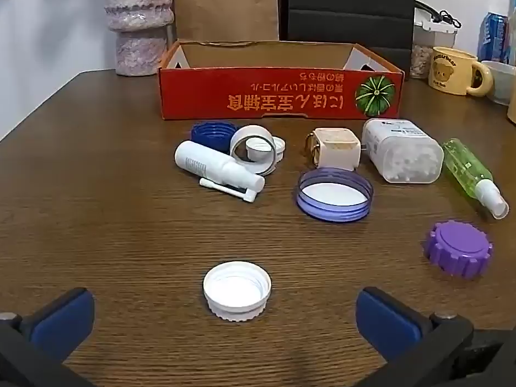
The span of the white lid at x=235, y=288 from edge to edge is 1.6 inches.
The camera sees the white cap at x=487, y=191 at a depth of 12.8 inches.
Weighing the white lid at x=235, y=288 against the yellow mug for camera distance, the nearer is the white lid.
